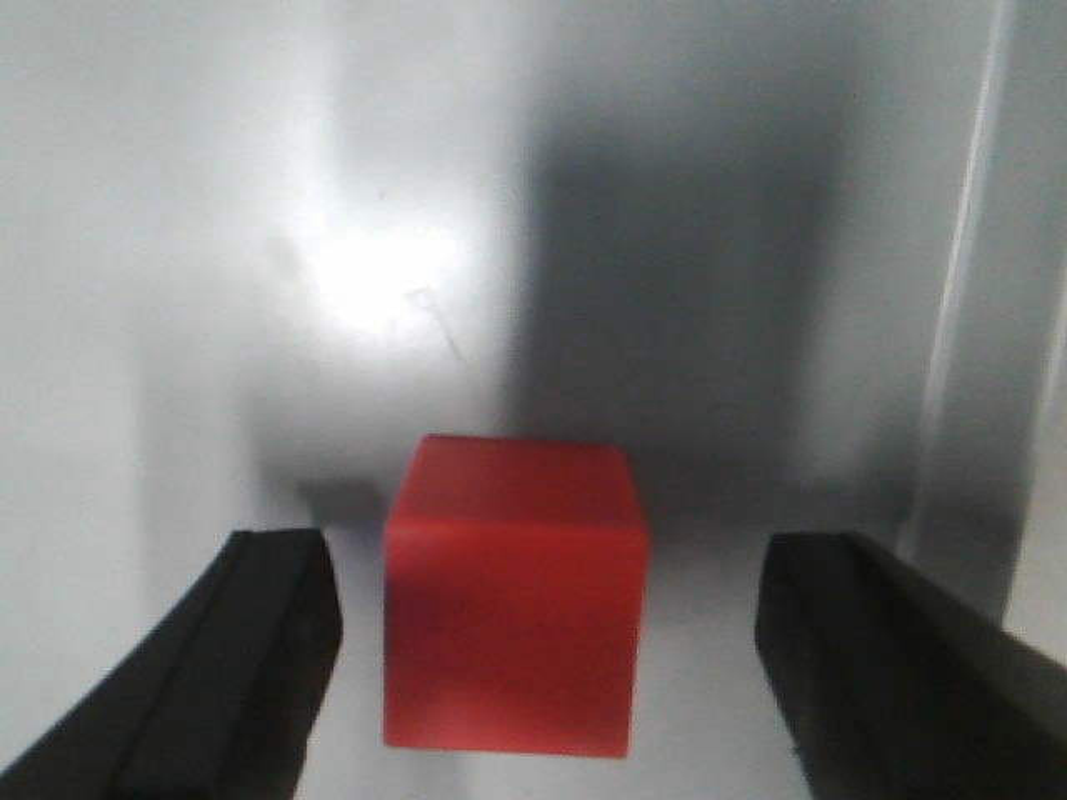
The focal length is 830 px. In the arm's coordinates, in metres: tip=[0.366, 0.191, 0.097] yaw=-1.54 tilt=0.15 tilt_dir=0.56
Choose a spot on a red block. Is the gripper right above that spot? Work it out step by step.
Red block: pixel (517, 540)
Going straight down, the gripper lands at: (533, 579)
Error right in the picture: about -0.002 m
Error up in the picture: about 0.013 m
Picture right, in the arm's axes = (cos(yaw), sin(yaw)) = (cos(-1.54), sin(-1.54)) = (0.031, -1.000)
Picture up, in the arm's axes = (-sin(yaw), cos(yaw)) = (1.000, 0.031)
Move = error right * picture right + error up * picture up = -0.002 * (0.031, -1.000) + 0.013 * (1.000, 0.031) = (0.013, 0.002) m
Goal = tip + move = (0.366, 0.191) + (0.013, 0.002) = (0.379, 0.193) m
Distance to move = sqrt(0.013^2 + 0.002^2) = 0.013 m
Lined up (within 0.02 m)? 0.013 < 0.02, so yes
